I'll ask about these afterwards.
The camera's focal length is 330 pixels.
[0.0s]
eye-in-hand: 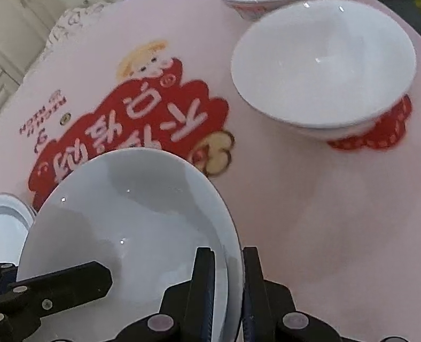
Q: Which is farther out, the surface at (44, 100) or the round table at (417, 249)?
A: the surface at (44, 100)
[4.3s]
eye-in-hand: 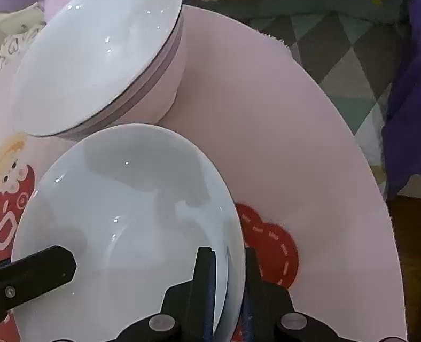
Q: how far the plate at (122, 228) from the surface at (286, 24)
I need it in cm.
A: ~58.7 centimeters
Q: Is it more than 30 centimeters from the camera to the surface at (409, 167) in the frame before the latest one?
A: no
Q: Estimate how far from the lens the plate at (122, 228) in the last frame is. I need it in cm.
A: ~16.1 centimeters
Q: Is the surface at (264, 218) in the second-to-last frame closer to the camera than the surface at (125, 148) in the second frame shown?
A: no
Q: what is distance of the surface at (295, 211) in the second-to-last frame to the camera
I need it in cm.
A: ~21.0 centimeters
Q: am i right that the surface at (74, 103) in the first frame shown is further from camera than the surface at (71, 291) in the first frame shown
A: yes
